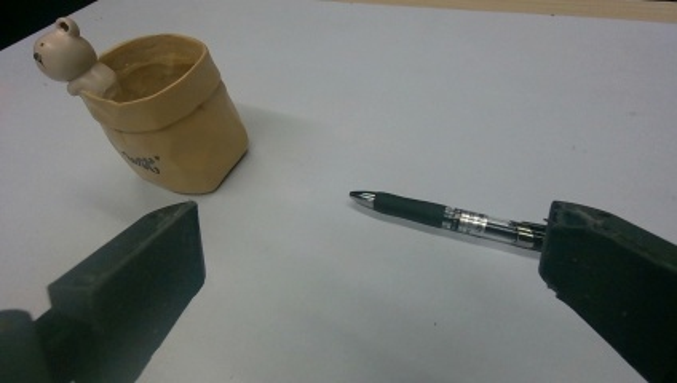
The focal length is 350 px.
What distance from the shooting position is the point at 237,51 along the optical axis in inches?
13.78

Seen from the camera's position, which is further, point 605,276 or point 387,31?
point 387,31

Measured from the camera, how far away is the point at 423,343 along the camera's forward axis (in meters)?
0.15

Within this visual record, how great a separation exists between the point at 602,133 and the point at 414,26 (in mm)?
192

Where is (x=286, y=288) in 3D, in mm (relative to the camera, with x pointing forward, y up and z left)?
(177, -50, 26)

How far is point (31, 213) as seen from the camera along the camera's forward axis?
0.790 feet

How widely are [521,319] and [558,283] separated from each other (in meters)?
0.09

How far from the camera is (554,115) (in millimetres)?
227

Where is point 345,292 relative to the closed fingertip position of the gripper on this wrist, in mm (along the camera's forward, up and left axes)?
(58, -44, 5)

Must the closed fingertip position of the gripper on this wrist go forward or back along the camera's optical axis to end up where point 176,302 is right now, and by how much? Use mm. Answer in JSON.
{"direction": "back", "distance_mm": 39}

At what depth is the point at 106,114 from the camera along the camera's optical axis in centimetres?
18.0

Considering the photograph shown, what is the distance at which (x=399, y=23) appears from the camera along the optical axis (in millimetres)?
338

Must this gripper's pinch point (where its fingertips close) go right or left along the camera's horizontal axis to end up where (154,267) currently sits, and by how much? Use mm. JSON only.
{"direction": "left", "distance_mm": 44}

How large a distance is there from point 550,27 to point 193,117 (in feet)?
0.98

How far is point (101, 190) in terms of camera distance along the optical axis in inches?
9.63

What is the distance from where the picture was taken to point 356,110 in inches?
10.22

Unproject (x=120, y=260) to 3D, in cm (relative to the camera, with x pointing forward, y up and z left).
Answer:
(6.0, -1.2, 3.8)

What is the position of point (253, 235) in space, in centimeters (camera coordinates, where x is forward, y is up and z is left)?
(20.1, -2.6, 4.9)

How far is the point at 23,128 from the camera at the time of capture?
1.031ft

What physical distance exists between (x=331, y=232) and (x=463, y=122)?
12.1cm

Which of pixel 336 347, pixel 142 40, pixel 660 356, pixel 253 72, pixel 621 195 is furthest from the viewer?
pixel 253 72

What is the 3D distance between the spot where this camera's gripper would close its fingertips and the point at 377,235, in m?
0.08

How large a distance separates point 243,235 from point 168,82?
0.12 meters

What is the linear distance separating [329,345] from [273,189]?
10.4cm

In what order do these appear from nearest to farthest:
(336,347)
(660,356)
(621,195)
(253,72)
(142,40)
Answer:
1. (660,356)
2. (336,347)
3. (621,195)
4. (142,40)
5. (253,72)

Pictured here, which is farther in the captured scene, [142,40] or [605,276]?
[142,40]

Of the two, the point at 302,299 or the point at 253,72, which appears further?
the point at 253,72
